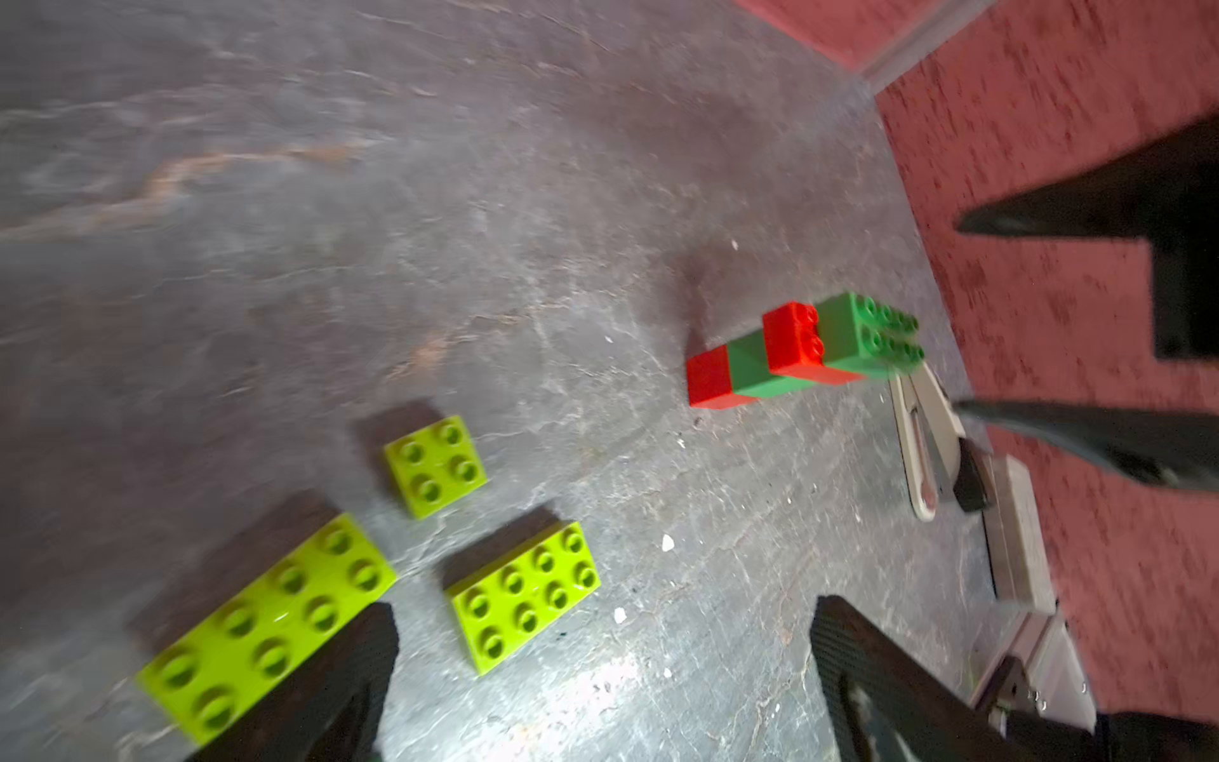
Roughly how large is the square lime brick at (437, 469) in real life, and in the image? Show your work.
True size ≈ 3.1 cm
Edge pixels: (420, 430), (452, 502)
Apparent size = sqrt((452 - 420)^2 + (502 - 430)^2) = 79 px
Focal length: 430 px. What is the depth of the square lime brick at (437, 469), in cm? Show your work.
Depth = focal length * true size / apparent size = 430 * 3.1 / 79 = 16.9 cm
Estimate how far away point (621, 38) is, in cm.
35.2
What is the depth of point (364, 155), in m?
0.21
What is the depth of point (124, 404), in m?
0.15
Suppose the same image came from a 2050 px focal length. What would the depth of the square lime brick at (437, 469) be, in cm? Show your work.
Depth = focal length * true size / apparent size = 2050 * 3.1 / 79 = 80.4 cm
